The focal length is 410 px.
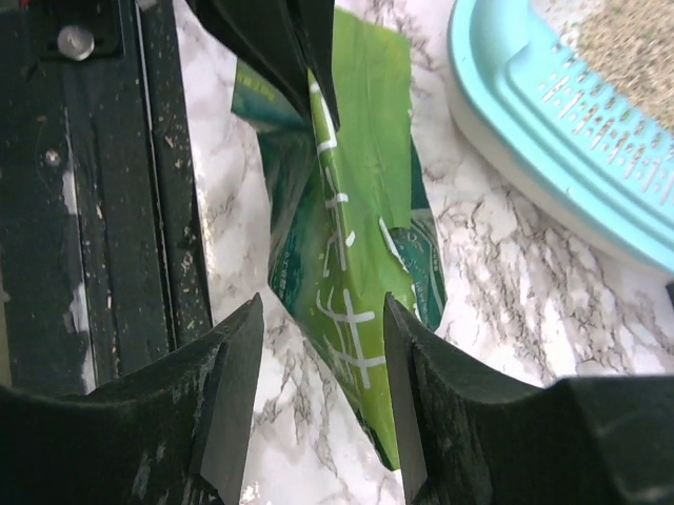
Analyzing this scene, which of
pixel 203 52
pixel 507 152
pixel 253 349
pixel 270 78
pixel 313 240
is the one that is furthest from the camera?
pixel 203 52

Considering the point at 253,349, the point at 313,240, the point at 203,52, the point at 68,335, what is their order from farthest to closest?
1. the point at 203,52
2. the point at 68,335
3. the point at 313,240
4. the point at 253,349

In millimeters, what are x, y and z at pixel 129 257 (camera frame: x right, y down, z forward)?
(-176, 2, 342)

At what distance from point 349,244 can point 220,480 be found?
96mm

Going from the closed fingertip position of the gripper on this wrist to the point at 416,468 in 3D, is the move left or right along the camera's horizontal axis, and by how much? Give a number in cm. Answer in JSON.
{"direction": "right", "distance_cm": 2.3}

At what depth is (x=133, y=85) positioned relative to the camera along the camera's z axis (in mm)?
357

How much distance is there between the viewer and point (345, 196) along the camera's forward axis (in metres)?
0.168

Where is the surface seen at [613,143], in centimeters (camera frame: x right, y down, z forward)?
(18.0, -7.3, 26.9)

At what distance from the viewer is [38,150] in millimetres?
341

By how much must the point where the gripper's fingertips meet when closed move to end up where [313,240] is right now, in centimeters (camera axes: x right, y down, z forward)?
(-0.7, -2.7, 6.1)

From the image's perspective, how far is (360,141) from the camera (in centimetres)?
21.6

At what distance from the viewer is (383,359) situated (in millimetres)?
172

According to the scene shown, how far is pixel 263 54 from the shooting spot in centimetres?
15.2

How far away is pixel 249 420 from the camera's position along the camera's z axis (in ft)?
0.406

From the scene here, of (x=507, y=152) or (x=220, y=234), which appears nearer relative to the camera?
(x=507, y=152)

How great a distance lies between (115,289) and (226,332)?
27.6 cm

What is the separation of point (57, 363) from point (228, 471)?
301mm

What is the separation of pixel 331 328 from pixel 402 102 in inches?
5.61

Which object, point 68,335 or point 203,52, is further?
point 203,52

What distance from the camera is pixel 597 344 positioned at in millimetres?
364

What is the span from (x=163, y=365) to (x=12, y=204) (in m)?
0.344

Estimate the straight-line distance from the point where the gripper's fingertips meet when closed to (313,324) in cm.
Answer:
5.6

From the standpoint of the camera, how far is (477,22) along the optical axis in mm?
276

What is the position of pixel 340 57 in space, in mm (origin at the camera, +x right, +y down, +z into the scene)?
(0, -103, 214)

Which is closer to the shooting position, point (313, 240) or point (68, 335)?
point (313, 240)

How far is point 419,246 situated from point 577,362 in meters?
0.224

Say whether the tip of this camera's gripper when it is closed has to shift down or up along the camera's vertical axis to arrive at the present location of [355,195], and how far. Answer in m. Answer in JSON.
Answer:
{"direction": "up", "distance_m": 0.045}
